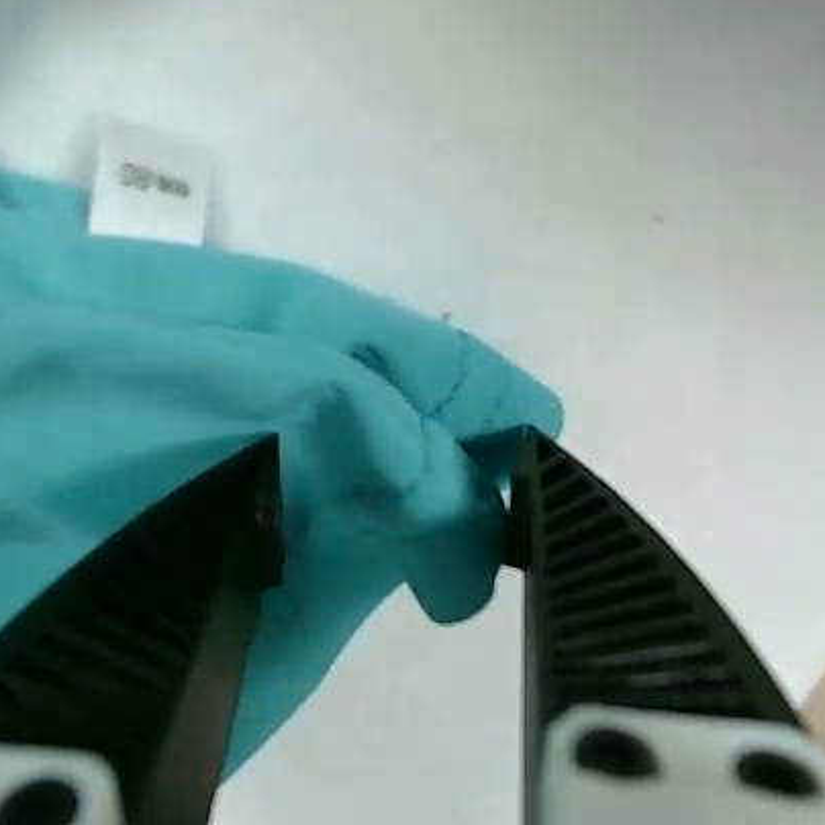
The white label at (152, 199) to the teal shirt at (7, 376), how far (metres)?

Close to 0.032 m.

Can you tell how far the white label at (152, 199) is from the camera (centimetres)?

Its depth is about 13.0 cm.

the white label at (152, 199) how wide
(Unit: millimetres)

Just about 16 mm.

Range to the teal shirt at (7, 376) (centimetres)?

It's roughly 12.9 cm from the lens.

